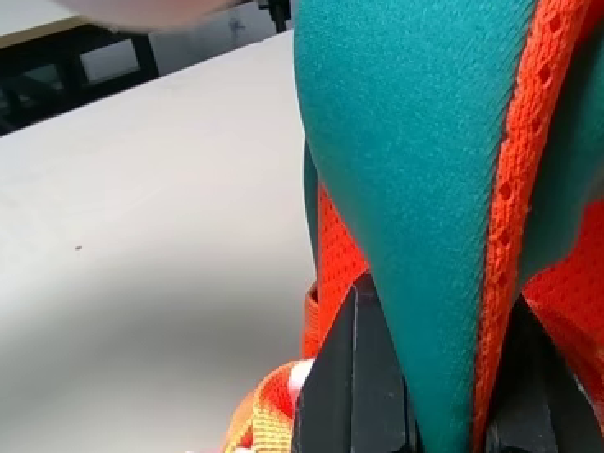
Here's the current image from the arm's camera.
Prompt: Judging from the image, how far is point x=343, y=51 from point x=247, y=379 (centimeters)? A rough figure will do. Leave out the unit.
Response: 27

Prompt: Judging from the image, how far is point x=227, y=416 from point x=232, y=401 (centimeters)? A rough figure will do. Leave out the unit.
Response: 1

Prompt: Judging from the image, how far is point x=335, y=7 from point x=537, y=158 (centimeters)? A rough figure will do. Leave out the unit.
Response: 3

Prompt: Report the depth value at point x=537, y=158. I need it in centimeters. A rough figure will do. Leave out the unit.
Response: 6

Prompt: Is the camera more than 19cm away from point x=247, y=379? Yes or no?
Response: Yes

